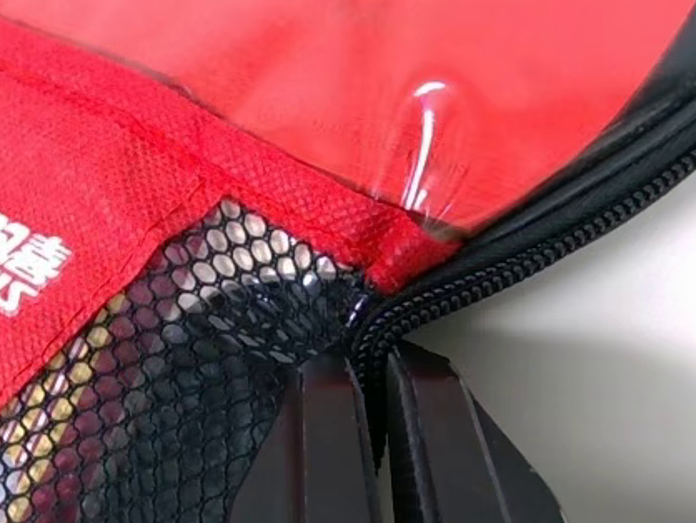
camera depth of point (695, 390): 3.9 in.
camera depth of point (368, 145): 4.0 in.
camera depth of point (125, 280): 4.1 in.
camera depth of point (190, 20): 4.7 in.
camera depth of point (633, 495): 3.8 in.
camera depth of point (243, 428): 3.9 in.
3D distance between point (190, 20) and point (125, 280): 1.9 in.
